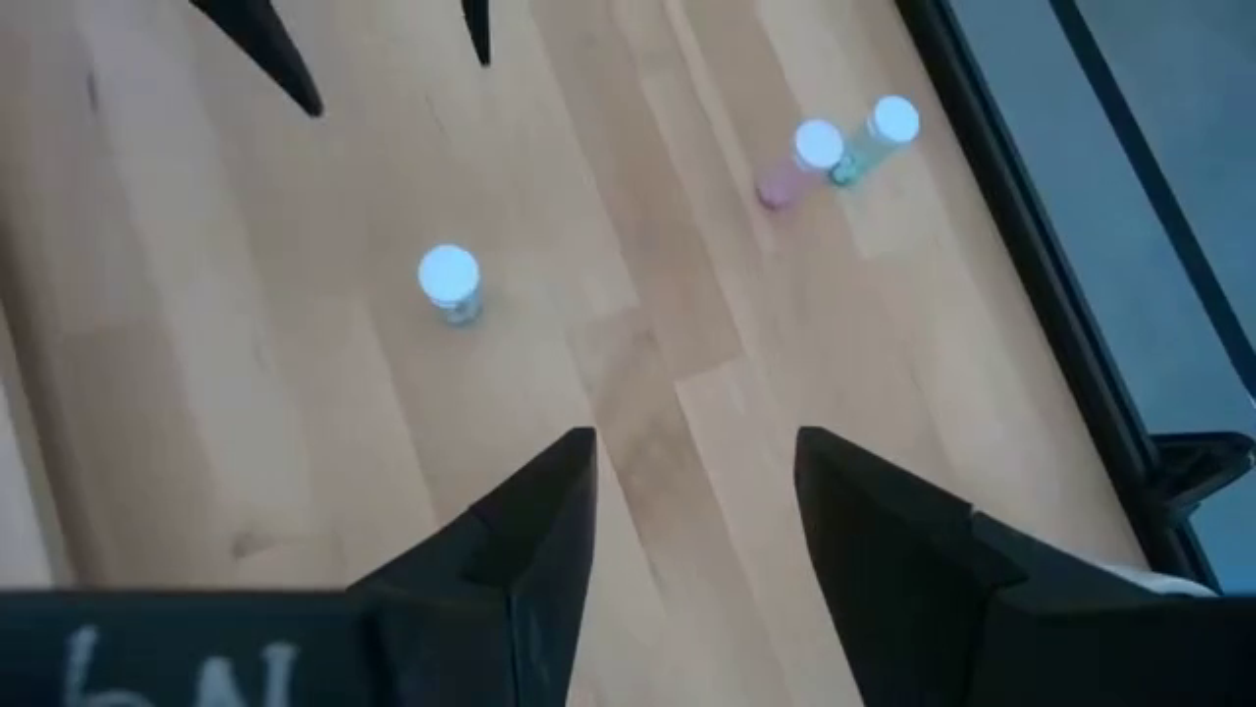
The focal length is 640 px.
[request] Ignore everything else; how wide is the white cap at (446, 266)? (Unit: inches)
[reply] 1.0 inches
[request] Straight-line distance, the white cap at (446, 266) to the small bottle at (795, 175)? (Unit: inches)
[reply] 7.5 inches
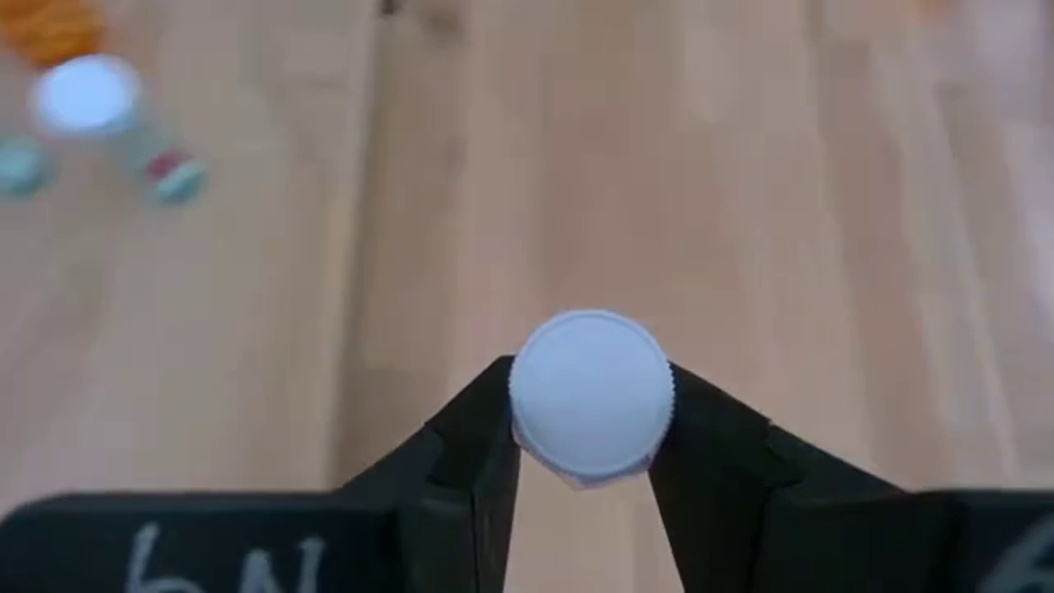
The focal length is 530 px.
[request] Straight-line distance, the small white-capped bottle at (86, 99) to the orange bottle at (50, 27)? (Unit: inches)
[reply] 3.5 inches
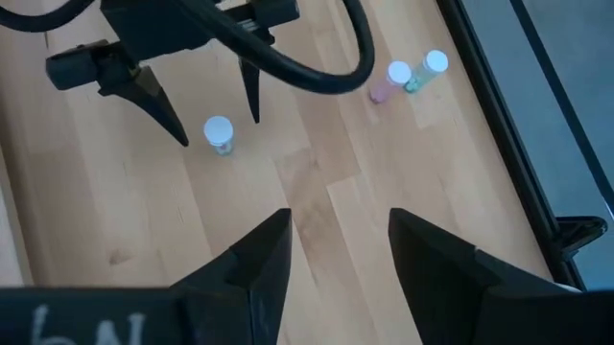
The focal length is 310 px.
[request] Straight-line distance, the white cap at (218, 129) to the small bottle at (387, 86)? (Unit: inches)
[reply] 7.5 inches
